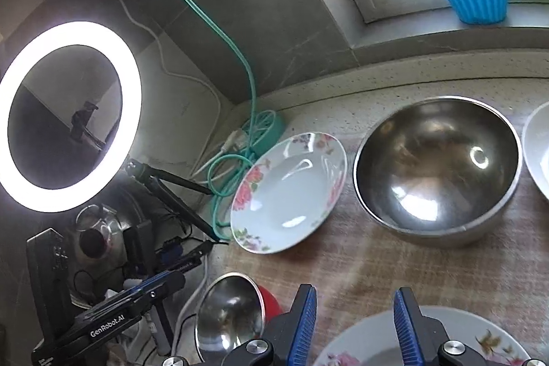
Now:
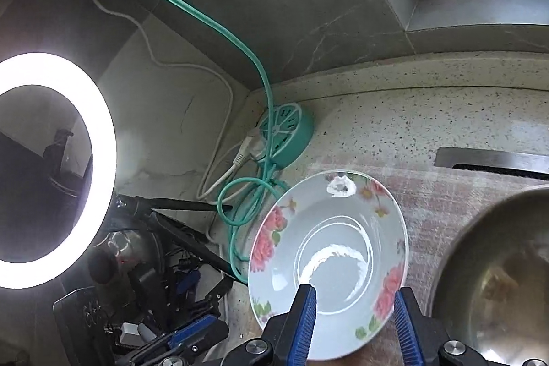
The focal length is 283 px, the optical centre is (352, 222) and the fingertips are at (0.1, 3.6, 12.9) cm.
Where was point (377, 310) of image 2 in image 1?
[327, 206]
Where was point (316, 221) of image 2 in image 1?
[285, 172]
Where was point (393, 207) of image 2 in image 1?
[337, 144]
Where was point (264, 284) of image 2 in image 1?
[243, 218]
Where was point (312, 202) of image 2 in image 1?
[283, 159]
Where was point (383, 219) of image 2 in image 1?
[331, 154]
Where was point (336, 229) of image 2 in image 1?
[299, 173]
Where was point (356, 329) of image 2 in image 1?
[311, 224]
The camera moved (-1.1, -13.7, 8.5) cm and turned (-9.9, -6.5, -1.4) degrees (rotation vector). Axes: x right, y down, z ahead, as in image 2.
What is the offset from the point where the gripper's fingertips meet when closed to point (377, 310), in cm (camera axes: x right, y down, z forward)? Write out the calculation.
In image 1: (327, 206)
Lens distortion: small
Corrected for the turn = (327, 206) rotated by (9.9, 6.5, 1.4) degrees = (360, 156)
Shift in y = 156 - 310 = -154 px
Pixels from centre = 156 - 222 = -66 px
Depth = (focal length * move down - pixels from centre * move ahead) / shift = (283 * (-13.7) - (-66) * 8.5) / (-154) = (-3877.1 - (-561)) / (-154) = -3316.1 / (-154) = 21.5 cm
Right of the camera: about 2.0 cm
Down from the camera: about 7.0 cm
From the fingertips = (right, down, depth) - fingertips = (2.0, 7.0, 21.5) - (0.1, 3.6, 12.9) = (1.9, 3.4, 8.6) cm
Between the fingers? no
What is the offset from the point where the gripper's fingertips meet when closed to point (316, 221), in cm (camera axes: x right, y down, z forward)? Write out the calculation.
In image 1: (285, 172)
Lens distortion: small
Corrected for the turn = (285, 172) rotated by (9.9, 6.5, 1.4) degrees = (318, 120)
Shift in y = 120 - 221 = -101 px
Pixels from centre = 120 - 222 = -102 px
Depth = (focal length * move down - pixels from centre * move ahead) / shift = (283 * (-13.7) - (-102) * 8.5) / (-101) = (-3877.1 - (-867)) / (-101) = -3010.1 / (-101) = 29.8 cm
Right of the camera = (x - centre x) * depth / focal length = (316 - 352) * 29.8 / 283 = -3.8 cm
Down from the camera = (y - centre y) * depth / focal length = (221 - 222) * 29.8 / 283 = -0.1 cm
From the fingertips = (right, down, depth) - fingertips = (-3.8, -0.1, 29.8) - (0.1, 3.6, 12.9) = (-3.9, -3.7, 16.9) cm
Between the fingers? no
